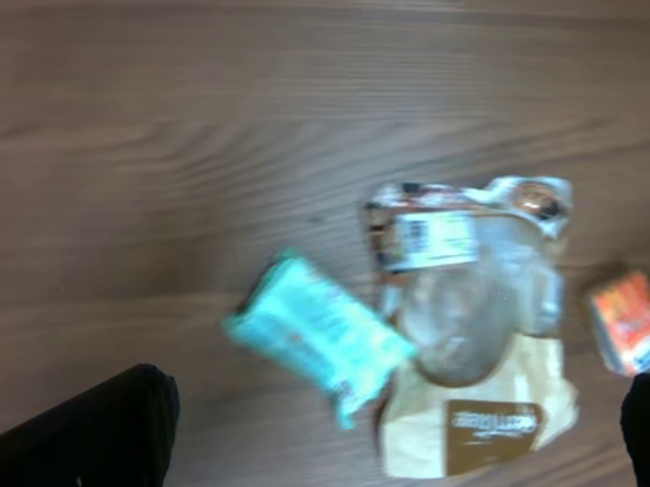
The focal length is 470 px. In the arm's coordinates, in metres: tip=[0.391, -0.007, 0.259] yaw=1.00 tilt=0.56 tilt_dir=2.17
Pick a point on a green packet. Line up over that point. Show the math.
Green packet: at (305, 325)
Going straight down, the gripper lands at: (311, 293)
Error right in the picture ≈ -0.003 m
Error up in the picture ≈ -0.021 m
Picture right, in the arm's axes = (cos(yaw), sin(yaw)) = (cos(1.00), sin(1.00)) = (0.540, 0.841)
Picture up, in the arm's axes = (-sin(yaw), cos(yaw)) = (-0.841, 0.540)
Move = error right × picture right + error up × picture up = -0.003 × (0.540, 0.841) + (-0.021) × (-0.841, 0.540) = (0.016, -0.014) m
New position = tip + move = (0.391, -0.007) + (0.016, -0.014) = (0.407, -0.021) m
Length of the move = √(0.016² + (-0.014)²) = 0.021 m
Already lined up (within 0.02 m)? 0.021 ≥ 0.02, so no
